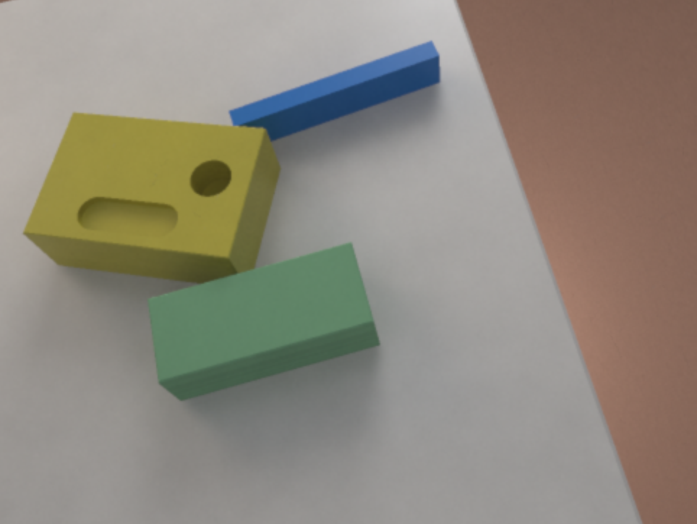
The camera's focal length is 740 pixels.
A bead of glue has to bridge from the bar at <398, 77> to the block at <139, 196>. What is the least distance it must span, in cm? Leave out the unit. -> 0.8
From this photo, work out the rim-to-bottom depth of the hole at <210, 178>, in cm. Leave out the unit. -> 1.7
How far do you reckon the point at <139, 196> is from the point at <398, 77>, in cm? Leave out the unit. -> 13.9
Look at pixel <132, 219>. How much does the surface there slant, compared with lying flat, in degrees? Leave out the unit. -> 0
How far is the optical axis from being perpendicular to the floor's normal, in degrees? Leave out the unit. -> 63
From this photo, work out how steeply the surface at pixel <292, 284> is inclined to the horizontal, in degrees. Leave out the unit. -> 0
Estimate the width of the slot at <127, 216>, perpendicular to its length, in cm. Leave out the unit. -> 1.7
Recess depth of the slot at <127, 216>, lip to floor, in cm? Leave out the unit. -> 0.4
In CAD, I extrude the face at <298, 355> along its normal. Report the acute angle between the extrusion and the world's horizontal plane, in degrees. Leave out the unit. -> 0
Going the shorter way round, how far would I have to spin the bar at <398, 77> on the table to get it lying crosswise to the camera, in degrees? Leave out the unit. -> 18
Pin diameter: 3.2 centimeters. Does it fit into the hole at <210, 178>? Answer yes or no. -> No
